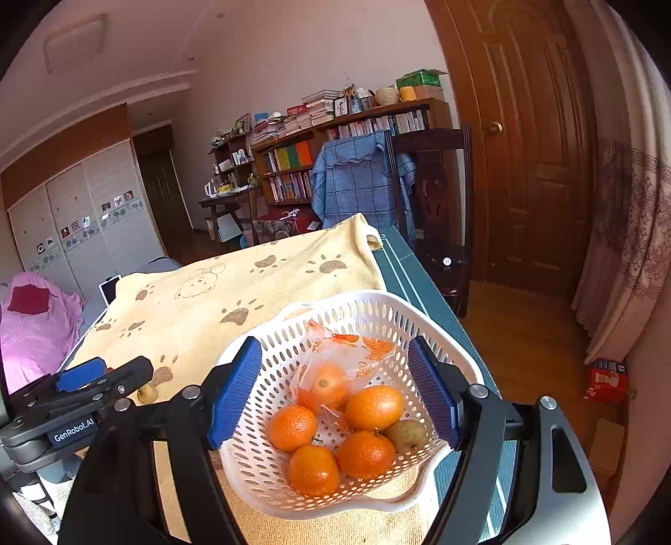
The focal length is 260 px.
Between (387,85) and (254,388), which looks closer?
(254,388)

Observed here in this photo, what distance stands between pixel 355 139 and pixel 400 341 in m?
1.235

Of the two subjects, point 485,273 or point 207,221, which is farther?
point 207,221

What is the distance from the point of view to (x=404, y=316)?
206 millimetres

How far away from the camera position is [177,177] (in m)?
4.572

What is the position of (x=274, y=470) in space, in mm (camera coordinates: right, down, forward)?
(-40, 136, 139)

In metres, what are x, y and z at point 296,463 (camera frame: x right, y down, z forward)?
(-0.023, 0.124, 0.136)

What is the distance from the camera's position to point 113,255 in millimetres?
2705

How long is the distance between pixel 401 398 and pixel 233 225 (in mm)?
3401

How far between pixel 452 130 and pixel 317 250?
2.825ft

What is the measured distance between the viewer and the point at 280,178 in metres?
2.059

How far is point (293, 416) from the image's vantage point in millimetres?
170

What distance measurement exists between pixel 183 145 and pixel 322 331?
16.716ft

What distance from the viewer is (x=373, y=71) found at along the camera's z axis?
3.970ft

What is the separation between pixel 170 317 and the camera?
385 mm

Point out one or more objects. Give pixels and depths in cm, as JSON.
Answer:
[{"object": "small round fruit", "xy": [148, 393], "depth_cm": 22.7}, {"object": "white slotted basket", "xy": [378, 300], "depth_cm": 22.6}, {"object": "plastic bag", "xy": [344, 369], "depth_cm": 18.4}, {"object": "brown kiwi", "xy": [407, 434], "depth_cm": 15.0}]

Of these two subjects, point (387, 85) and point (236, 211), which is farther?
point (236, 211)

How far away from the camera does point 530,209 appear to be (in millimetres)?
1044
